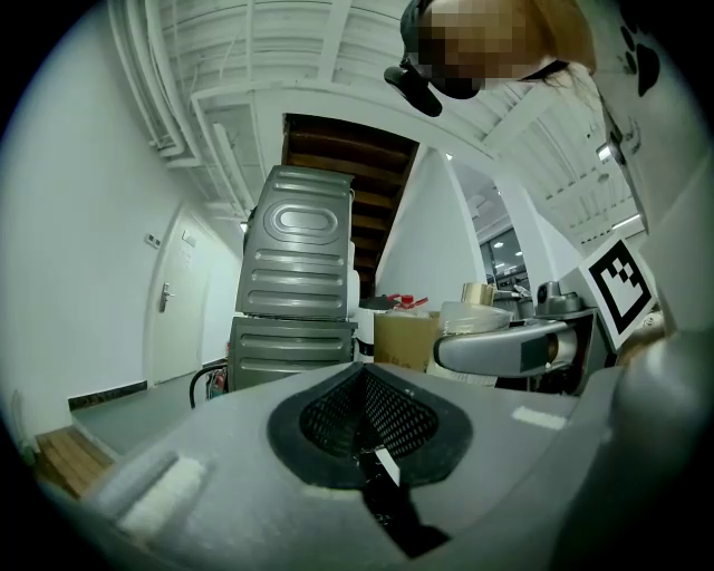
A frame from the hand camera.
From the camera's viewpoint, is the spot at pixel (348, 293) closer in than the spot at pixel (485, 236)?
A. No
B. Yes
B
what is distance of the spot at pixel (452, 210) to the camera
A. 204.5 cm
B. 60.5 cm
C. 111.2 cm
C
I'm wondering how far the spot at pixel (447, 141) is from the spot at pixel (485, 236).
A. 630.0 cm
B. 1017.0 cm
A
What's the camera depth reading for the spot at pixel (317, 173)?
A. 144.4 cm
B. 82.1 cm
B
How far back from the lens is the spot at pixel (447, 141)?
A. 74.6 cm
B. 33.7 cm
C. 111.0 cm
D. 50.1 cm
C
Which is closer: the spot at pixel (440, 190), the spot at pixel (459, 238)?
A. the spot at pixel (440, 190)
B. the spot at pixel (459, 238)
B
